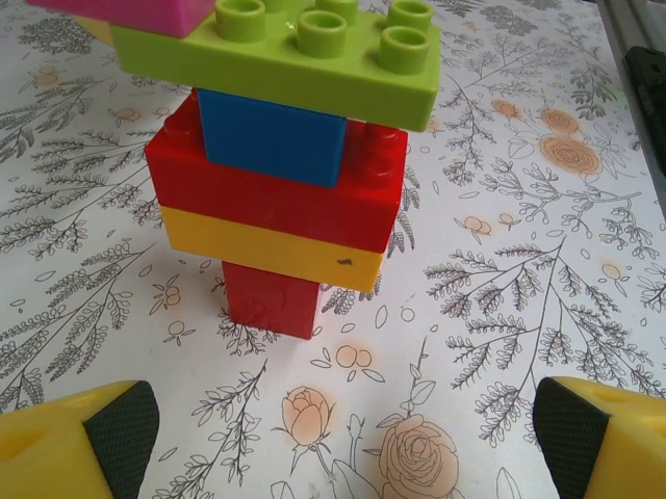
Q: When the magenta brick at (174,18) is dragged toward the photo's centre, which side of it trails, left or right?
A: left
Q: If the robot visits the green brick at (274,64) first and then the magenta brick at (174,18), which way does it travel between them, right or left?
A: left
